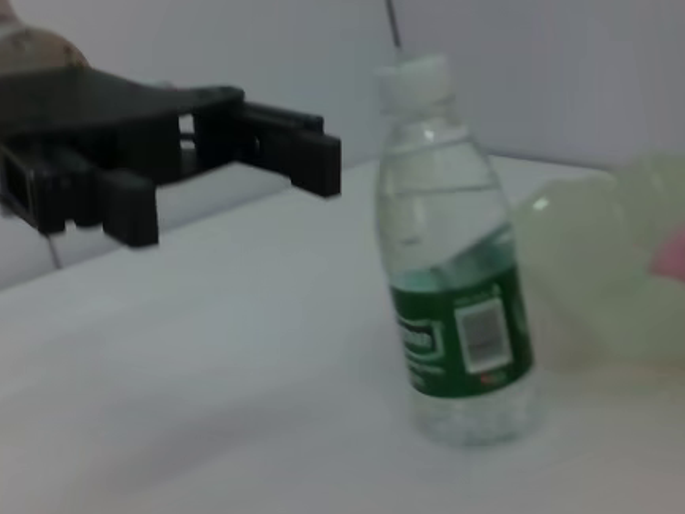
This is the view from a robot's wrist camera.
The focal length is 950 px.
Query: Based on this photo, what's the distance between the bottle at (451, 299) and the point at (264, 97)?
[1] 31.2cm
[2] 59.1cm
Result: [2]
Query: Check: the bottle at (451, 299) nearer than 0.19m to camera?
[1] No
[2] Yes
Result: [1]
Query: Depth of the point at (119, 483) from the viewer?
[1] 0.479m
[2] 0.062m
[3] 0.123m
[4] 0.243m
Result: [1]
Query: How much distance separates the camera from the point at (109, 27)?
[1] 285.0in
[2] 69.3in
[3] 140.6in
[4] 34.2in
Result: [4]
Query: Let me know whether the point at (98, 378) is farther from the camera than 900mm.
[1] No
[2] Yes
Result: [1]
